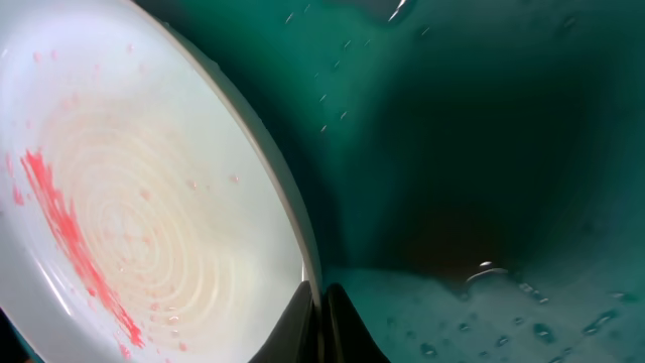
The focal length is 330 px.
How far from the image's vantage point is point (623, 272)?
78 mm

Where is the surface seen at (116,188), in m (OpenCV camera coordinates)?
(-0.081, 0.003, 0.130)

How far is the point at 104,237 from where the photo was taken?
0.142 metres

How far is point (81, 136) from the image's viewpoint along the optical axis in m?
0.130

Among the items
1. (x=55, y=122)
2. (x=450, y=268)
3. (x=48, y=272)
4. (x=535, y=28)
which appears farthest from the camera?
(x=48, y=272)

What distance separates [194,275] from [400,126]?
0.093 m

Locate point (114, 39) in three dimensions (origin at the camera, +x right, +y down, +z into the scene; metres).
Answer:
(-0.071, -0.049, 0.112)

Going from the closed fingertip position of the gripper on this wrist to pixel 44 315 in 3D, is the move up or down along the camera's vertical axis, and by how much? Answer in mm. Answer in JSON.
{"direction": "down", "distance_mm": 34}

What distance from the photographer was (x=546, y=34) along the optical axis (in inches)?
2.82

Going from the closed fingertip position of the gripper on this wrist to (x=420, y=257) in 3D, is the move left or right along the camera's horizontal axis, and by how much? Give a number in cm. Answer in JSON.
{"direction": "right", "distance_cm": 3.1}

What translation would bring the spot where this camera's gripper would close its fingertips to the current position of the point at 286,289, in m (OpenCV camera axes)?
(-0.011, 0.002, 0.014)

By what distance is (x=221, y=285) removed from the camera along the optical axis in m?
0.120

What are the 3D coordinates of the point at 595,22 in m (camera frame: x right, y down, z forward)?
(0.058, -0.033, 0.068)

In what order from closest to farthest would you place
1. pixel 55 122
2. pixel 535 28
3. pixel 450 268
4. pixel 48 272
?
pixel 535 28 → pixel 450 268 → pixel 55 122 → pixel 48 272

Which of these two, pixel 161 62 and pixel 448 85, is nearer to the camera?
pixel 448 85

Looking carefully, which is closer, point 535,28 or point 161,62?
point 535,28

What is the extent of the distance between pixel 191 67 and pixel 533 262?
11.5 centimetres

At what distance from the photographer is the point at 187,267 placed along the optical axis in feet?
0.407

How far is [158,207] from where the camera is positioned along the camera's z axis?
0.123 m

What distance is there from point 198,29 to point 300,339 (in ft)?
0.324

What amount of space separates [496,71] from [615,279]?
0.193 ft

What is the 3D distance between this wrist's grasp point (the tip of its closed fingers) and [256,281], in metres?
0.028

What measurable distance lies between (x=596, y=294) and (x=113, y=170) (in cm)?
16.2

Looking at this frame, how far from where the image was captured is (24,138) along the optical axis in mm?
146

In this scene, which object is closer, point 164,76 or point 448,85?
point 448,85

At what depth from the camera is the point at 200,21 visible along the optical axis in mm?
106
